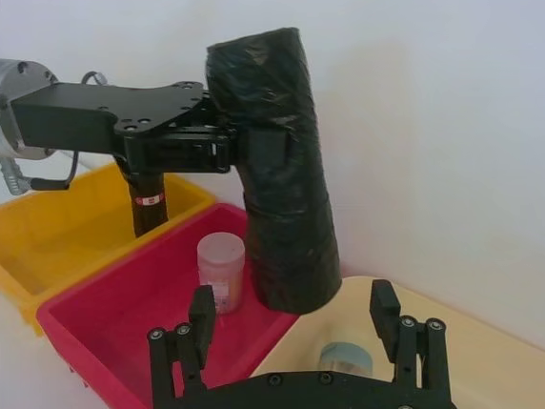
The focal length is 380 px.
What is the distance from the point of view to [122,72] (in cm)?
50.5

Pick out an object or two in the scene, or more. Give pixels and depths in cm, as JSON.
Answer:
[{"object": "bag", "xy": [281, 201], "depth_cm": 19.2}]

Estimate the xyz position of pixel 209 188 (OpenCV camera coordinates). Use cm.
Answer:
(-8.3, -2.1, 49.7)

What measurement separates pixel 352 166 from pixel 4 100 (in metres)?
0.274

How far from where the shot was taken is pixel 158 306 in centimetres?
41.3

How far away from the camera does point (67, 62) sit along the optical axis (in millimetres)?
572

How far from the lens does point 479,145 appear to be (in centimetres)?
28.7

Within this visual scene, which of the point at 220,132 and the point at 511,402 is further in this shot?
the point at 511,402

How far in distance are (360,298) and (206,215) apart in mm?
204

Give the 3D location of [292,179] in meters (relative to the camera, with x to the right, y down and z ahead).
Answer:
(0.010, -0.012, 0.186)

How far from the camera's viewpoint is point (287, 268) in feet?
0.685

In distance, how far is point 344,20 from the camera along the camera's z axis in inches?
12.17

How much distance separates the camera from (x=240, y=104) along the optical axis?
0.174 meters

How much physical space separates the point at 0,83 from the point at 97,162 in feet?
1.498

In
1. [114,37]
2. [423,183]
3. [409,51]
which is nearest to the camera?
[409,51]

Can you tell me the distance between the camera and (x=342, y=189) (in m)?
0.379

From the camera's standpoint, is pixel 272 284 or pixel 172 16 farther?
pixel 172 16

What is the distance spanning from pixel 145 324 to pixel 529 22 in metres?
0.414
